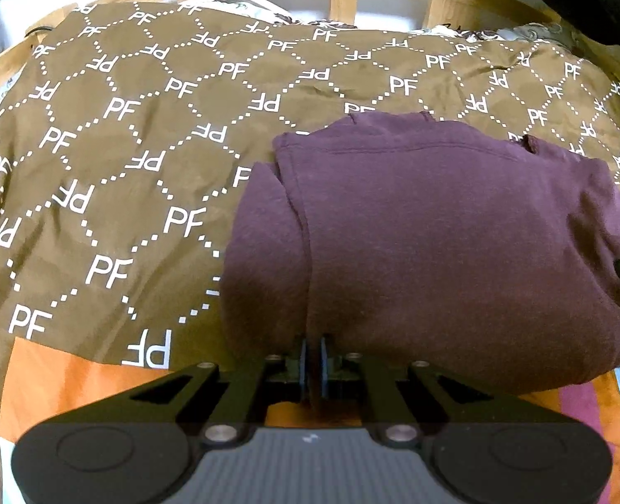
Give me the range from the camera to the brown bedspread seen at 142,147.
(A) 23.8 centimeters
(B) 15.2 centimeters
A

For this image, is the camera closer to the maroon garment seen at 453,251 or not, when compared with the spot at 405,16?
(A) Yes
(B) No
A

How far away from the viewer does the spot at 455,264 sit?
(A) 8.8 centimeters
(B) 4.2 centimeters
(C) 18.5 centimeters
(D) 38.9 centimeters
C

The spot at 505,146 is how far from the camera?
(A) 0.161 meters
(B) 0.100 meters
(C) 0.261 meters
C

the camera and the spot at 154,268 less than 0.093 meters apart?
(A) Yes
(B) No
B

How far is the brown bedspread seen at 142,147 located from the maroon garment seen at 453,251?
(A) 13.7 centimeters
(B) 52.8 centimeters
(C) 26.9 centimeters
C

